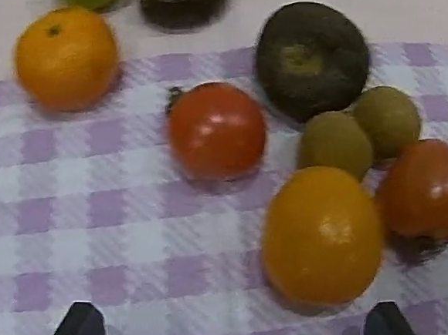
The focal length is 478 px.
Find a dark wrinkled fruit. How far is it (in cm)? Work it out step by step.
Pixel: (311, 60)
Opposite edges: (255, 77), (364, 39)
Span in the image = sqrt((364 - 255)**2 + (77 - 39)**2) = 115 px
Physical span ~ 4.0 cm
Distance from the camera = focal length * physical span / span in the image = 478 * 4.0 / 115 = 16.6 cm
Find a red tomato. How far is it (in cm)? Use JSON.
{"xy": [426, 188], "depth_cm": 13.4}
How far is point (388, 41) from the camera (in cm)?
18.7
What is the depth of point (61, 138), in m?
0.164
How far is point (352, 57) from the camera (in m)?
0.153
